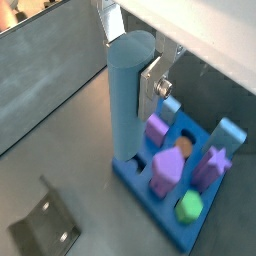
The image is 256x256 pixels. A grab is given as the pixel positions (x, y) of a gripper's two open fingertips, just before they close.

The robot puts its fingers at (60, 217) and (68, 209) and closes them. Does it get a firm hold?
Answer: Yes

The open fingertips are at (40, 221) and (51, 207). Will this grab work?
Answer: No

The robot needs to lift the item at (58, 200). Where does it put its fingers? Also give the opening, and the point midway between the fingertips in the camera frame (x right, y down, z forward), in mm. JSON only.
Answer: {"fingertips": [[55, 212], [65, 200]], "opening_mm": 29, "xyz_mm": [-156, 143, 375]}

